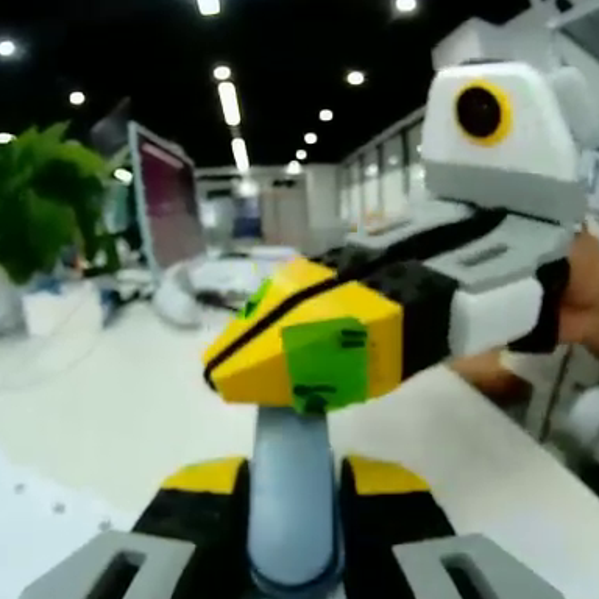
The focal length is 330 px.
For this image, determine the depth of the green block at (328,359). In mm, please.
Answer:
76 mm
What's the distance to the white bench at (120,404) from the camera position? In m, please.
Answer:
0.18 m
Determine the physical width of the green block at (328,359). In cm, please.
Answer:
2 cm
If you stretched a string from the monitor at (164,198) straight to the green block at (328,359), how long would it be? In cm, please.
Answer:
51 cm
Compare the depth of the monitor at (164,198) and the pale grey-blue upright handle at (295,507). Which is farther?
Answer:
the monitor
